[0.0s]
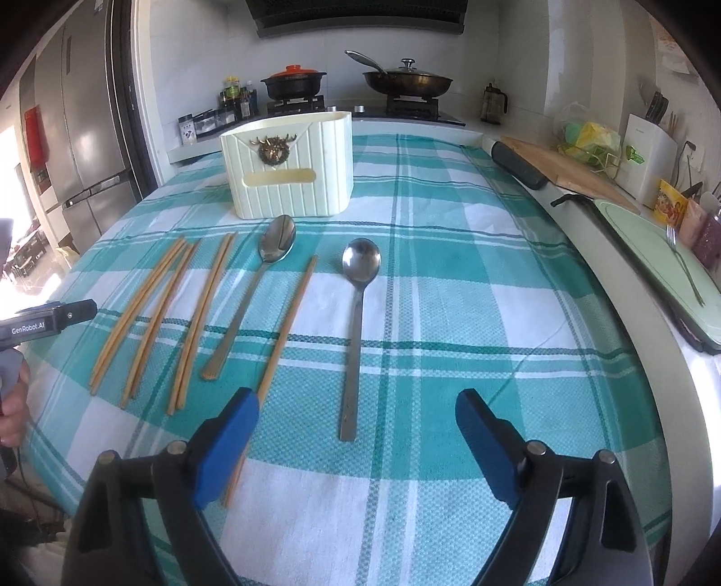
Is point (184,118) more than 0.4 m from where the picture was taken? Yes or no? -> yes
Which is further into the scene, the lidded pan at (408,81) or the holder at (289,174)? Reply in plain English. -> The lidded pan is more distant.
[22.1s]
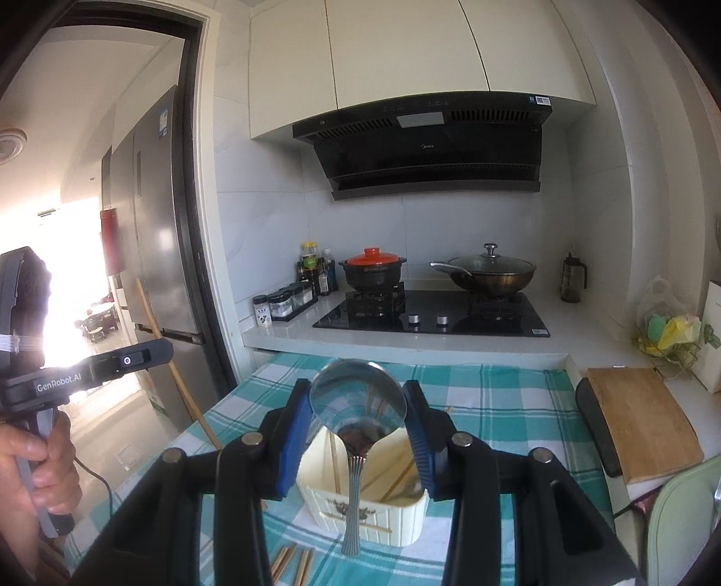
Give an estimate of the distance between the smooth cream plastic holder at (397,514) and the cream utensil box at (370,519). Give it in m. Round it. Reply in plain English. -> About 0.04 m.
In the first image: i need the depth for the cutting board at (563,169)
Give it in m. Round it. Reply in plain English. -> Looks like 0.34 m.
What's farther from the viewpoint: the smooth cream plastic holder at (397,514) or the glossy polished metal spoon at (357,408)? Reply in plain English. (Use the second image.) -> The smooth cream plastic holder is farther.
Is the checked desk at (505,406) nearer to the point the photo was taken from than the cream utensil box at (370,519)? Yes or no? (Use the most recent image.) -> no
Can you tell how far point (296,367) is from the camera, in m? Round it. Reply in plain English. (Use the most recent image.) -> It's about 0.78 m away.
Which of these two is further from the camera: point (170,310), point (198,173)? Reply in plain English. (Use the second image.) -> Point (170,310), by depth.
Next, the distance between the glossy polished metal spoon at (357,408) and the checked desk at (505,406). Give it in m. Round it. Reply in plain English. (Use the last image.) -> They're about 0.55 m apart.
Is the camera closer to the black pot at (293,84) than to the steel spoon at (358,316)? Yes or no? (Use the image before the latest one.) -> no
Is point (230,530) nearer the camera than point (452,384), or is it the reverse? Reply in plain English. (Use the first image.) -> Point (230,530) is closest.
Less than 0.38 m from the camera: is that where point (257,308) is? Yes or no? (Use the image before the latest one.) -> yes
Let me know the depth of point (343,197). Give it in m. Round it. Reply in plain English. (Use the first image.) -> Estimated at 0.34 m.
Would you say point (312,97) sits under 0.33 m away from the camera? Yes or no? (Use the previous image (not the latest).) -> no
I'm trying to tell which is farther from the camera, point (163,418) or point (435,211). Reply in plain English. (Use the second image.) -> That would be point (163,418).
